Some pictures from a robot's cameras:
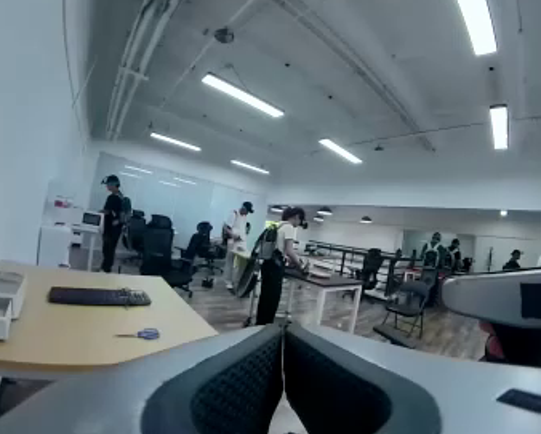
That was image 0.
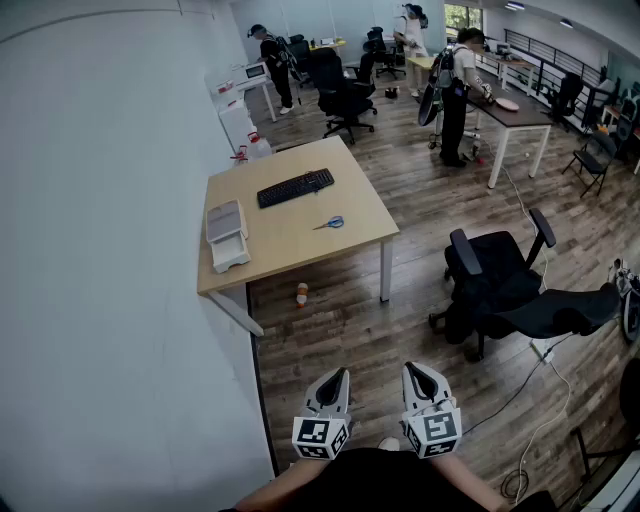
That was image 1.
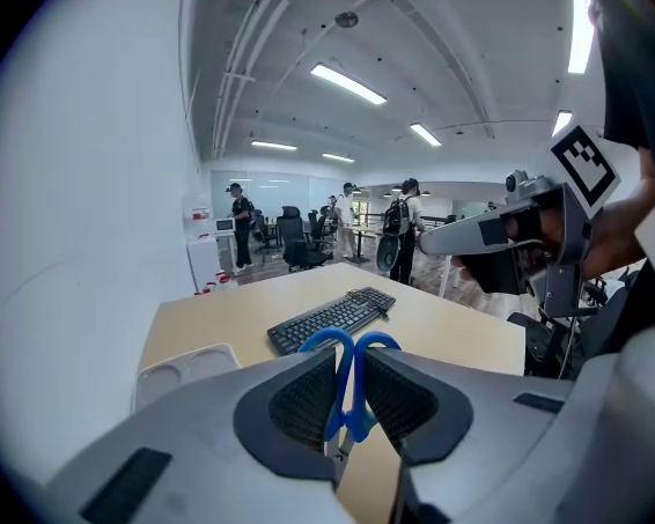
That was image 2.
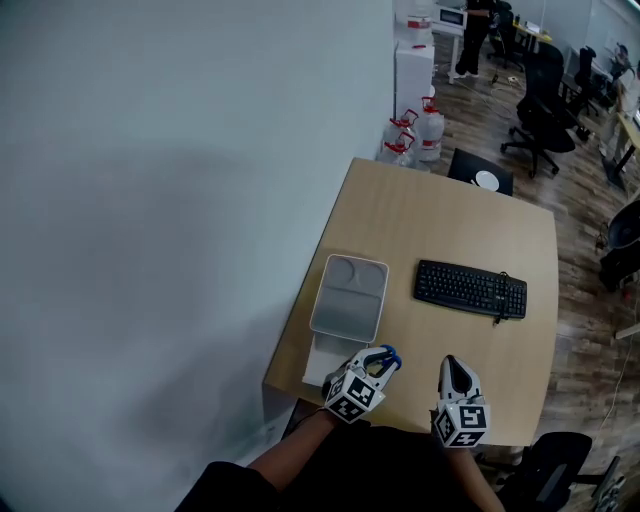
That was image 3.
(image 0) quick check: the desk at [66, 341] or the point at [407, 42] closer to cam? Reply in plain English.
Pretty sure it's the desk at [66, 341].
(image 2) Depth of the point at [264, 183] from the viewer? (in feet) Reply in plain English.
Depth: 15.9 feet.
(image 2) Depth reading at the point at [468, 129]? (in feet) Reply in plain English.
Its depth is about 9.3 feet.
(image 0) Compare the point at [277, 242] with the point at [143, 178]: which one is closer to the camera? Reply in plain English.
The point at [277, 242] is nearer the lens.
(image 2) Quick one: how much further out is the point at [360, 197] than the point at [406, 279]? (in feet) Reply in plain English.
About 12.9 feet.
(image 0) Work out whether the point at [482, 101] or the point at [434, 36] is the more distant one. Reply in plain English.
The point at [482, 101] lies farther out.
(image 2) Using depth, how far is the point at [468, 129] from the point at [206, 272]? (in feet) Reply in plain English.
About 19.2 feet, straight-line.
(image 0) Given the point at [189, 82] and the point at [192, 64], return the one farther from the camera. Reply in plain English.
That would be the point at [189, 82].
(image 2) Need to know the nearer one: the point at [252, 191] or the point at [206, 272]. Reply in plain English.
The nearer one is the point at [206, 272].
